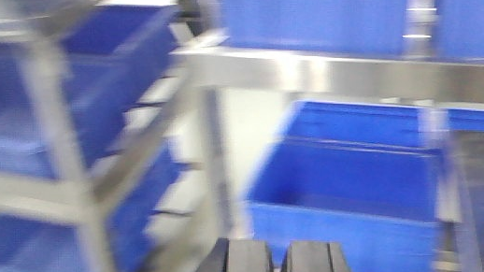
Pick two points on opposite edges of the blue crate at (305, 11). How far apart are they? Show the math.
Actual size ~ 28.4 cm
Endpoints: (221, 11), (405, 11)
Size in pixels = 405 - 221 = 184 px
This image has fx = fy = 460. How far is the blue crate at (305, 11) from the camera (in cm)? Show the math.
Depth = focal length * actual size / size in pixels = 460 * 28.4 / 184 = 71.0 cm
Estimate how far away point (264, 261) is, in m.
0.101
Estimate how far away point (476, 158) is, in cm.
63.7
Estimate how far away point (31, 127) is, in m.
0.996
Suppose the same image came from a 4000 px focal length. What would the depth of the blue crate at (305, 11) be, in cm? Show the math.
Depth = focal length * actual size / size in pixels = 4000 * 28.4 / 184 = 617.4 cm
